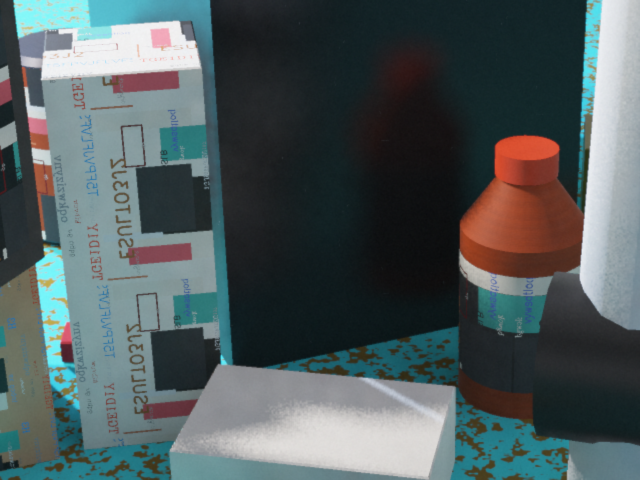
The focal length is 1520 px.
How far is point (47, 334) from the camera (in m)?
0.842
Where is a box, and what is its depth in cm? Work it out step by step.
Position in the image: (133, 224)
Endpoints: (117, 26), (155, 442)
Apparent size = √((155 - 117)² + (442 - 26)²) = 418 px
Real size ≈ 20.1 cm
Distance = focal length · real size / apparent size = 1520 · 20.1 / 418 = 73.1 cm
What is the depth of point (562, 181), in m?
0.821
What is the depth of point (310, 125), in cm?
75.4
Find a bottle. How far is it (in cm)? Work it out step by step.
Position in the image: (512, 273)
Endpoints: (506, 417), (529, 136)
Apparent size = √((529 - 506)² + (417 - 136)²) = 282 px
Real size ≈ 13.9 cm
Distance = focal length · real size / apparent size = 1520 · 13.9 / 282 = 74.9 cm
